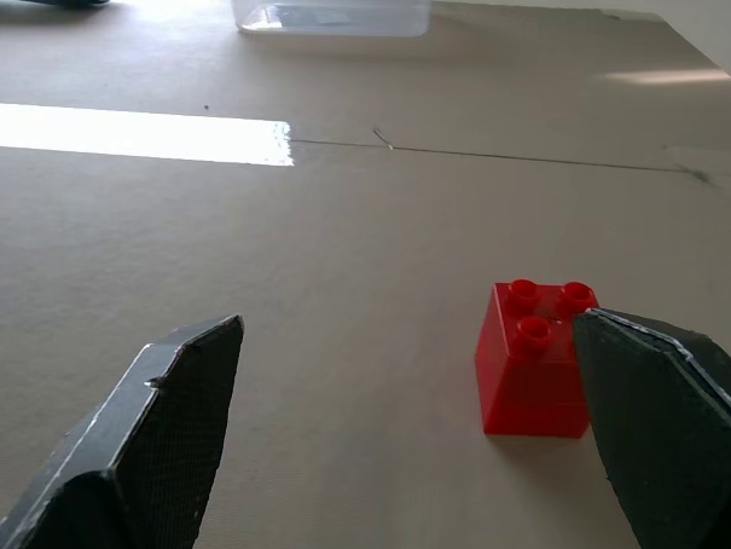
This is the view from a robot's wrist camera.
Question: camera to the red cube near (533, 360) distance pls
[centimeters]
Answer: 12.5 cm.

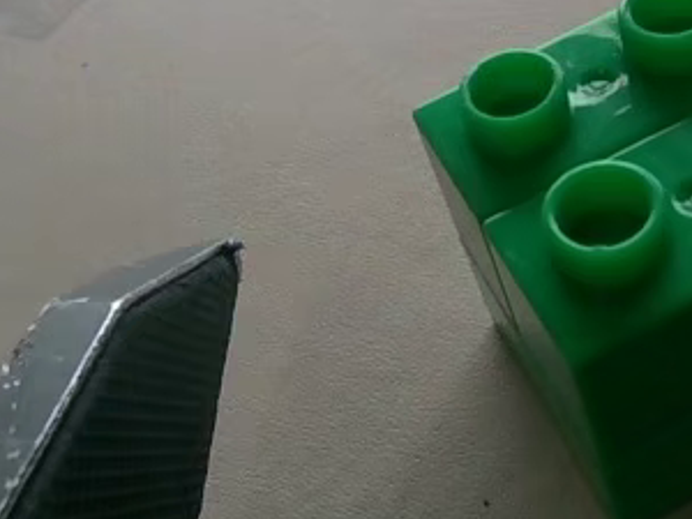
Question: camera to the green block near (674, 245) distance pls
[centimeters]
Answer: 7.1 cm.

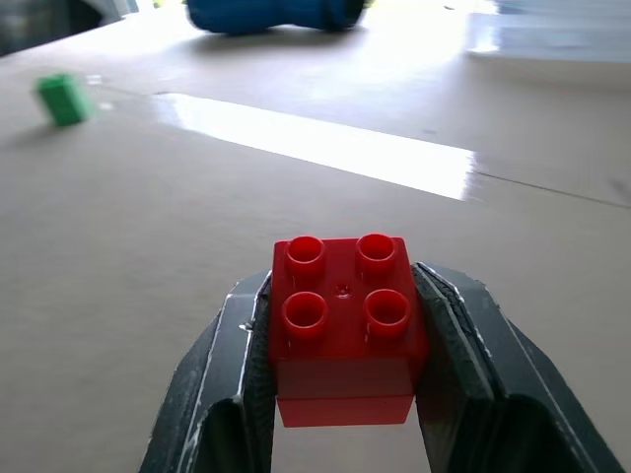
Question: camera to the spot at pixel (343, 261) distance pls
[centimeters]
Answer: 8.5 cm.

